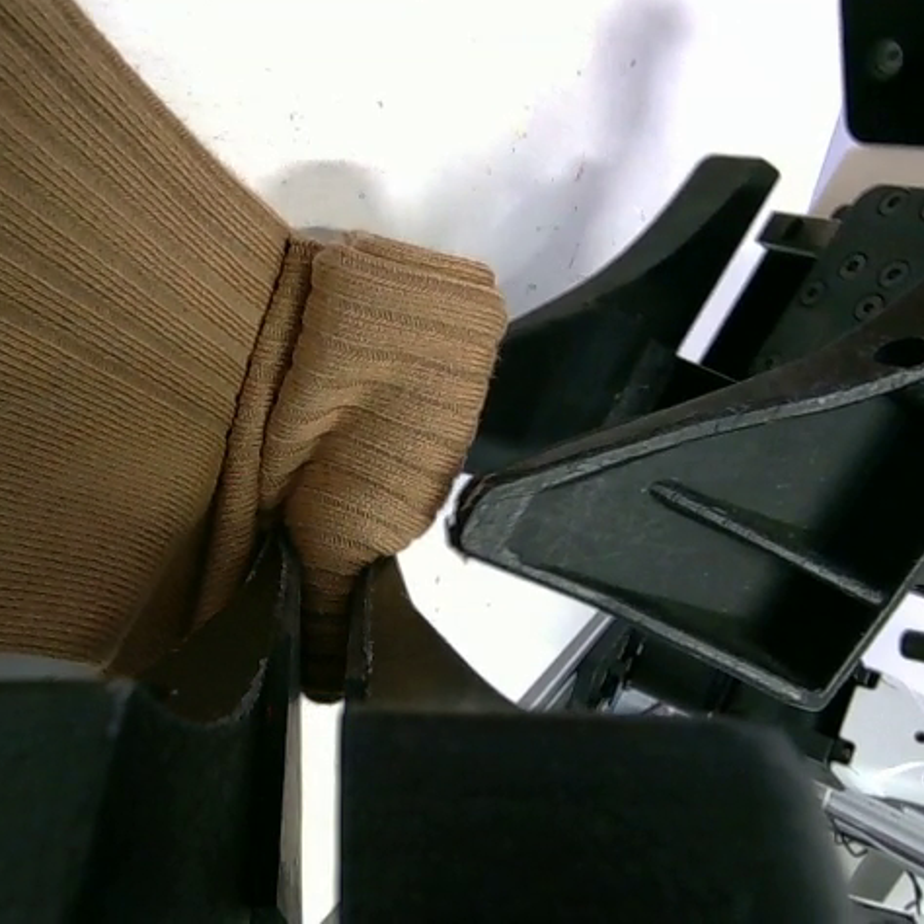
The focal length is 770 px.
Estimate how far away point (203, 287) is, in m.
0.12
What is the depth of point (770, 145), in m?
0.43
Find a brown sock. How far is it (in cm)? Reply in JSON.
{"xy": [51, 357], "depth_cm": 10.4}
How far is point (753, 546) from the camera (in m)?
0.14
